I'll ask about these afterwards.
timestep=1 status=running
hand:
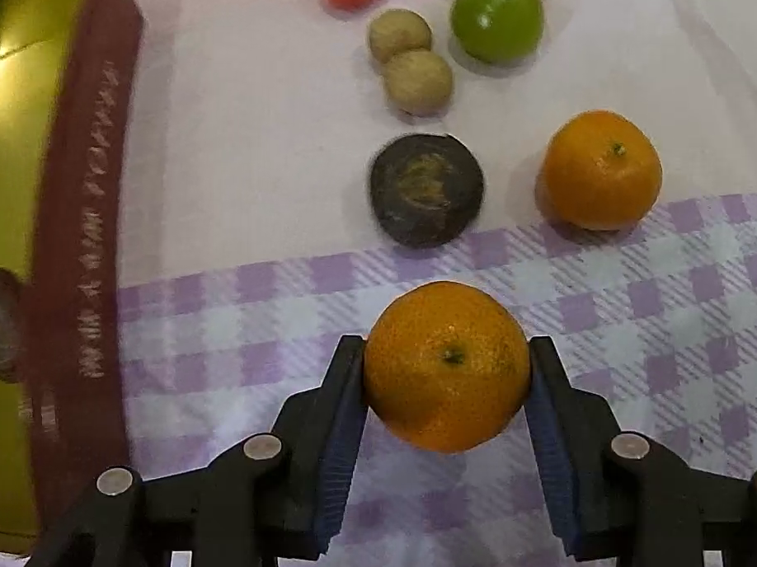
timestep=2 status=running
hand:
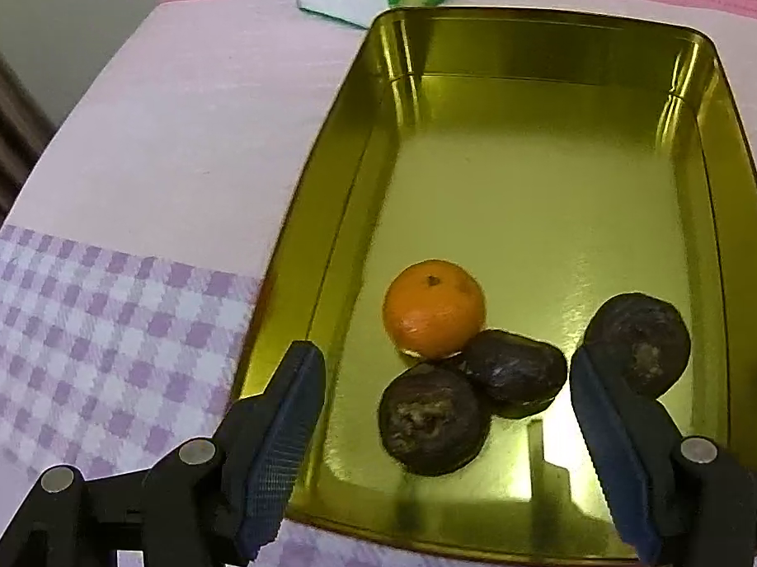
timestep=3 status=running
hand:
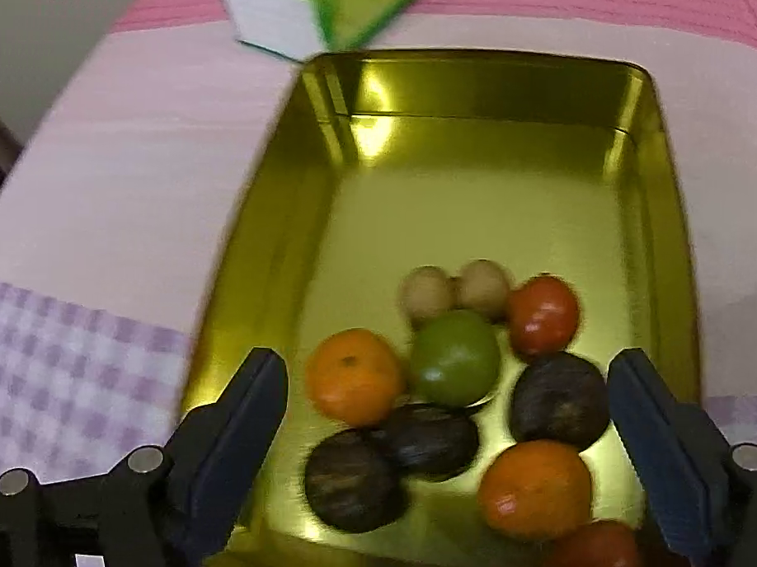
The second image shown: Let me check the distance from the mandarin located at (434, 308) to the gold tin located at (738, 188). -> ~133 millimetres
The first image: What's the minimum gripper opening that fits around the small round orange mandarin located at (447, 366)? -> ~36 millimetres
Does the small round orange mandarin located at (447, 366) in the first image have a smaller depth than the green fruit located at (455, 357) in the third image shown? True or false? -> true
